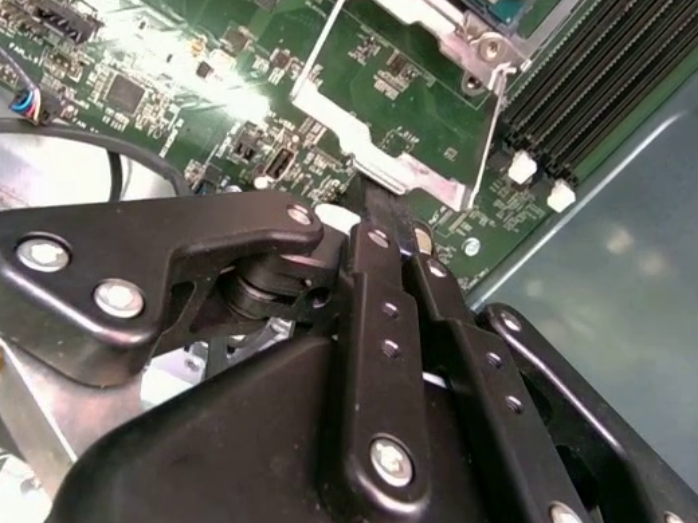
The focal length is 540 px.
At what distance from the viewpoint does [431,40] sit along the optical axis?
0.181m

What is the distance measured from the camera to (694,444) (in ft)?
0.447

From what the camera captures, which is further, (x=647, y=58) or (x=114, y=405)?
(x=647, y=58)

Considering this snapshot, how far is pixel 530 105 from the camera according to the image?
0.191 meters

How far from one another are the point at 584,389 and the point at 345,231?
0.065m

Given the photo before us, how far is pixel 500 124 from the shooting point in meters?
0.194

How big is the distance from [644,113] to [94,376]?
0.204 meters

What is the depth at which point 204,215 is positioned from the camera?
97 mm

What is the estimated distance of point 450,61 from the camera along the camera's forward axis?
0.606ft

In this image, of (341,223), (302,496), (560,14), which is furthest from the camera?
(560,14)

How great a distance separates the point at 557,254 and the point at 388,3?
0.371 feet

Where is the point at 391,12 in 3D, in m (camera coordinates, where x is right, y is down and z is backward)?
(0.013, -0.079, -0.166)

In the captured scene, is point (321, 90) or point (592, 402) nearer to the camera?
point (592, 402)

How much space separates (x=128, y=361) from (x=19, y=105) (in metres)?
0.144

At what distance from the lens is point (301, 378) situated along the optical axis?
78 mm

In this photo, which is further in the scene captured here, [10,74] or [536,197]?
[536,197]

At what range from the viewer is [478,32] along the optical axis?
0.574ft

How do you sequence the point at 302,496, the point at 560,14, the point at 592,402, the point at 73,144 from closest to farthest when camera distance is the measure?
the point at 302,496 < the point at 592,402 < the point at 560,14 < the point at 73,144

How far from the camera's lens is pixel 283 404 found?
0.072 m

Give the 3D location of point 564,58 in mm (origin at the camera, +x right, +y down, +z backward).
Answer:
(75, -70, -183)

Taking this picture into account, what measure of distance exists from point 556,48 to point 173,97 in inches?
5.31

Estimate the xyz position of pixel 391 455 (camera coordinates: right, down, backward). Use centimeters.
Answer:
(0.5, 2.3, -6.5)

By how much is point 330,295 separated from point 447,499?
51mm
